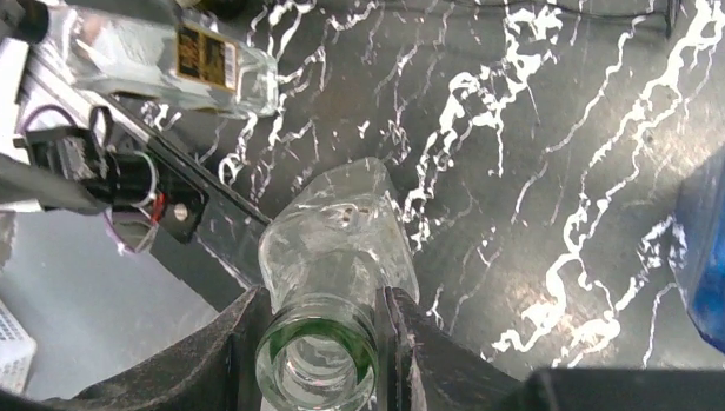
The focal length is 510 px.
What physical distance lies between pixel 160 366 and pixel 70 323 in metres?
0.763

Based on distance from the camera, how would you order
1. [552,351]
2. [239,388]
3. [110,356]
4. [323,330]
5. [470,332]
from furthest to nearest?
1. [110,356]
2. [470,332]
3. [552,351]
4. [323,330]
5. [239,388]

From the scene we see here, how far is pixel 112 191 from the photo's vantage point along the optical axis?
0.546 metres

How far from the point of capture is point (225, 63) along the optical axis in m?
0.459

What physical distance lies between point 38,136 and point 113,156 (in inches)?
3.08

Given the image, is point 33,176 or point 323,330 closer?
point 323,330

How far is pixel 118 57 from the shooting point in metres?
0.372

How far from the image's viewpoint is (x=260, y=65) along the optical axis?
511mm

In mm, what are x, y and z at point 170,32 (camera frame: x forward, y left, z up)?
(402, 150, 134)

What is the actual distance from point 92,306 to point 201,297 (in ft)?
0.724

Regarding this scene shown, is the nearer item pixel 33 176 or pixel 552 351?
pixel 33 176

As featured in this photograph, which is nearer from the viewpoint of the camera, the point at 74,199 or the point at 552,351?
the point at 74,199

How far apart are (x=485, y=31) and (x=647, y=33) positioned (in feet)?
0.387

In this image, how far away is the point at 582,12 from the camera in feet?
1.275

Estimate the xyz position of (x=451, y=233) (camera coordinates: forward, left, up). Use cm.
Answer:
(43.8, -7.6, -2.5)

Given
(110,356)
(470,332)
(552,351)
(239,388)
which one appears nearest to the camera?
(239,388)

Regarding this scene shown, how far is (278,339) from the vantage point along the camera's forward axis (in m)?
0.120

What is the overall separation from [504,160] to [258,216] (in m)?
0.263

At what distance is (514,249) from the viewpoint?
412 mm

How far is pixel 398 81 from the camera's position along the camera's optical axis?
0.464m

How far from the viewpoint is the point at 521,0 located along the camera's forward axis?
1.350 ft

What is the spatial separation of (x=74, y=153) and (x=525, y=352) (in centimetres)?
46.6

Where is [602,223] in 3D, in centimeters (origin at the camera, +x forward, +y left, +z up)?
(38.2, -17.8, -1.4)
